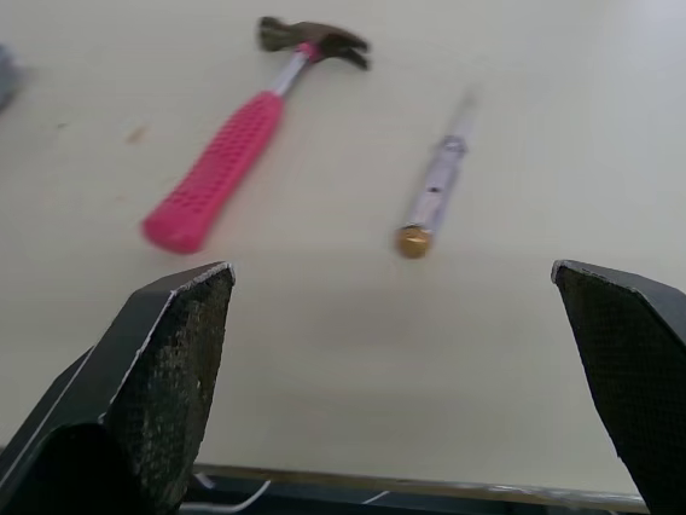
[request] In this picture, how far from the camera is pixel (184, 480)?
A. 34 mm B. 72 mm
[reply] B. 72 mm
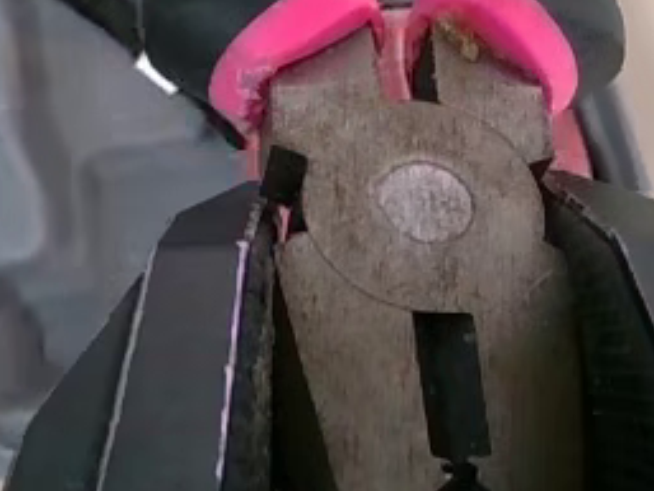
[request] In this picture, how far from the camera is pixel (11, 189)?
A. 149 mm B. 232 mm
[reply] A. 149 mm
